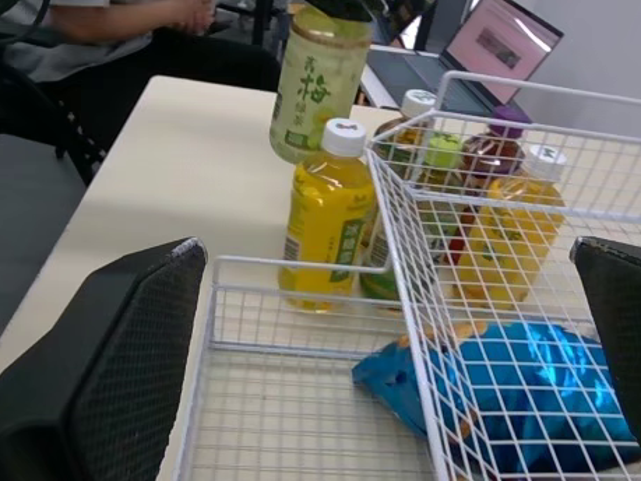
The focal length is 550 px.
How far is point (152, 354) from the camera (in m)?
0.075
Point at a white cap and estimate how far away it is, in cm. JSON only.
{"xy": [344, 137], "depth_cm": 39.8}
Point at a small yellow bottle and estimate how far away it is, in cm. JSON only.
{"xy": [331, 209], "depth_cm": 41.0}
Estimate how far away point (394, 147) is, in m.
0.348
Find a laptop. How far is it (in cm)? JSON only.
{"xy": [506, 41], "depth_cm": 123.0}
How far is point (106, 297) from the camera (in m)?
0.070
